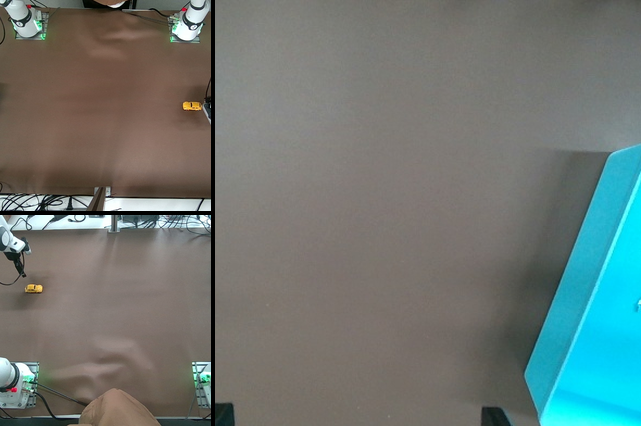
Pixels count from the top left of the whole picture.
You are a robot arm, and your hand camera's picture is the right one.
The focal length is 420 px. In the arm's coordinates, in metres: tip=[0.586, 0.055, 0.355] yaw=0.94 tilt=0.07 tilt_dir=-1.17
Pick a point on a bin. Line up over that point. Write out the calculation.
Bin: pixel (577, 327)
Where the gripper would land: (388, 258)
Offset right in the picture ≈ 0.199 m
Offset up in the picture ≈ -0.060 m
Picture right, in the arm's axes = (cos(yaw), sin(yaw)) = (cos(0.94), sin(0.94)) = (0.590, 0.808)
Picture up, in the arm's axes = (-sin(yaw), cos(yaw)) = (-0.808, 0.590)
Move = offset right * picture right + offset up * picture up = 0.199 * (0.590, 0.808) + (-0.060) * (-0.808, 0.590) = (0.166, 0.125) m
Goal = tip + move = (0.586, 0.055) + (0.166, 0.125) = (0.752, 0.180) m
Length of the move = sqrt(0.166^2 + 0.125^2) = 0.208 m
Already lined up (within 0.02 m)? 0.208 >= 0.02, so no
